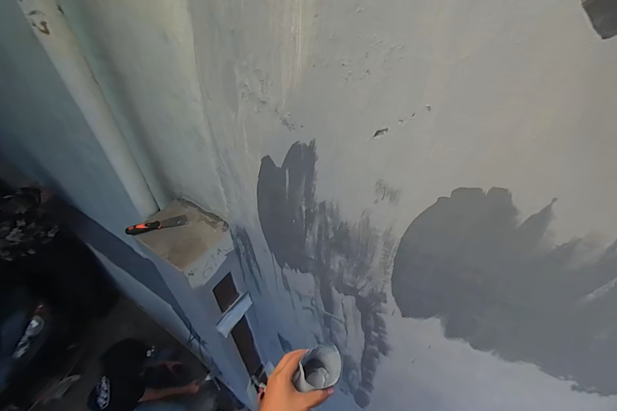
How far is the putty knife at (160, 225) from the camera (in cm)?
113.9
